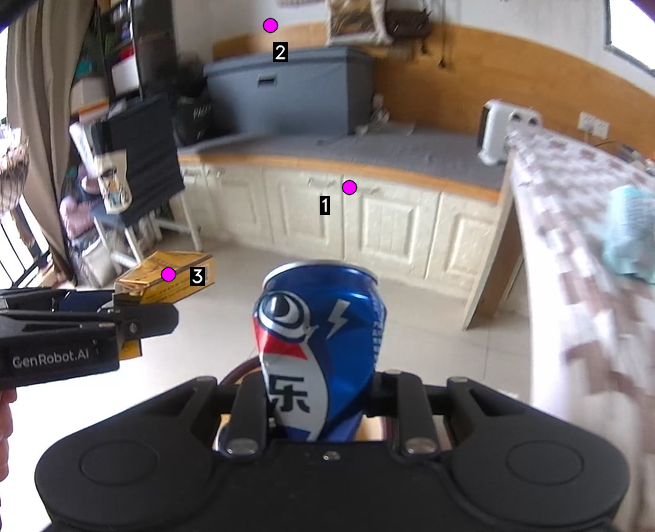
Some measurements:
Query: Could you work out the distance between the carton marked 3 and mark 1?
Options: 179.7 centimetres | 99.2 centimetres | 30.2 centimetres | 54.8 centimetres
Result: 99.2 centimetres
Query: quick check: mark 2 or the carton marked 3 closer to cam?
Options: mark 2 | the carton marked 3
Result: the carton marked 3
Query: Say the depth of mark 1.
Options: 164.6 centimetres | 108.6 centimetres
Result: 108.6 centimetres
